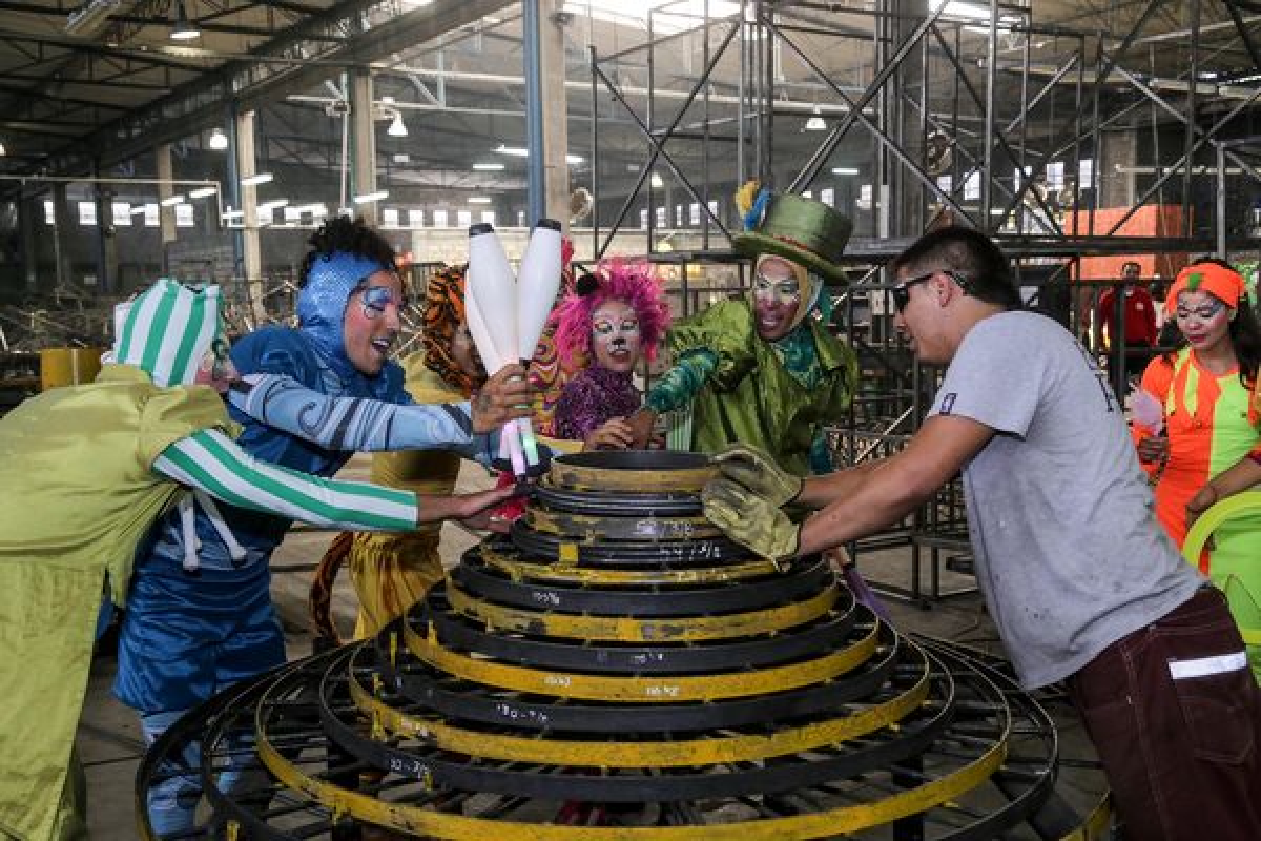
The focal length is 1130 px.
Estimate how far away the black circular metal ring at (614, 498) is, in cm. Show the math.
Edge pixels: (528, 498), (701, 507)
Actual size ≈ 32.8 cm
Size in pixels = sqrt((701 - 528)^2 + (507 - 498)^2) = 173 px
Distance from the camera = focal length * actual size / size in pixels = 1130 * 32.8 / 173 = 214.2 cm
